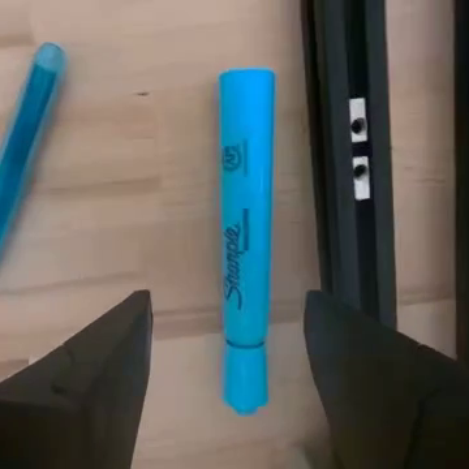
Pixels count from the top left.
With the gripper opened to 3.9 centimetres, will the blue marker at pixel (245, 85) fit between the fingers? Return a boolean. true
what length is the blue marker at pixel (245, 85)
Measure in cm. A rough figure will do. 12 centimetres
